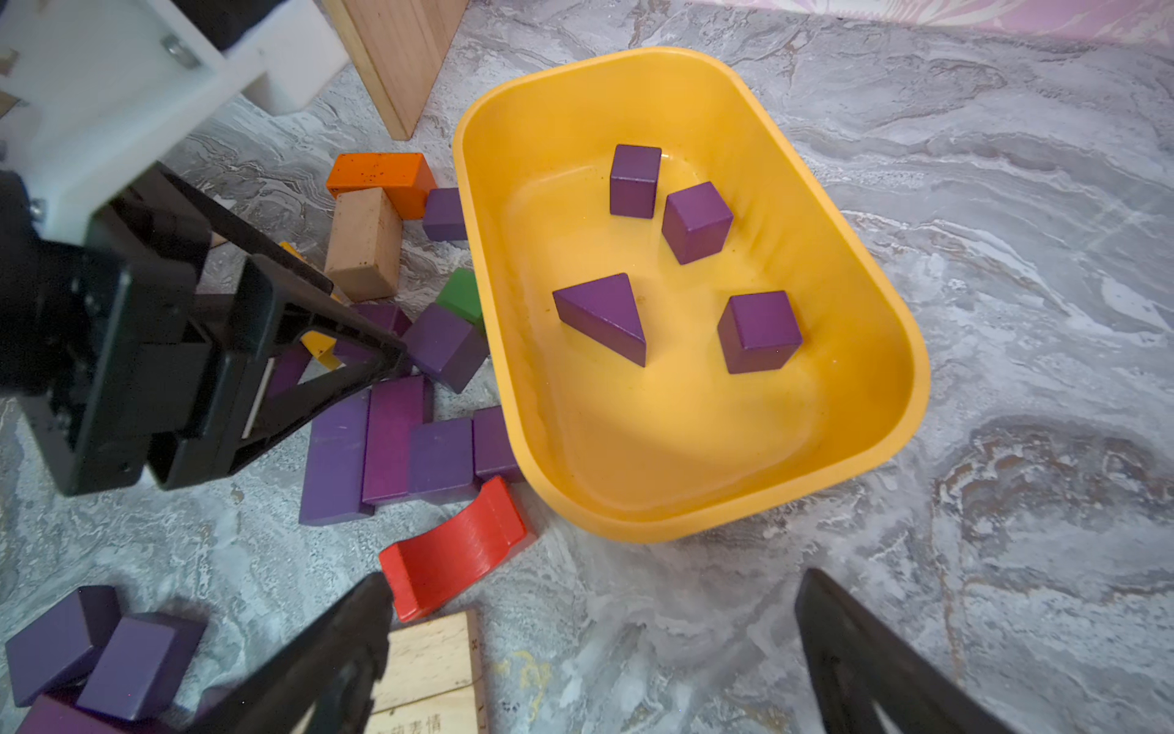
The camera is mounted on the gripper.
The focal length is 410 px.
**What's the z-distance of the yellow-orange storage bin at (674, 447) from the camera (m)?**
Around 0.209 metres.

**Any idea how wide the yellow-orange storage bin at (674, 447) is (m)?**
Around 0.163 metres.

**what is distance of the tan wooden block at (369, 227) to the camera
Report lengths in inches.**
Around 9.8 inches.

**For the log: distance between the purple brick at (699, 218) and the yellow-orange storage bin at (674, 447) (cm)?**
Around 12.1 centimetres.

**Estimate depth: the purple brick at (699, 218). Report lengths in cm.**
Around 23.5 centimetres.

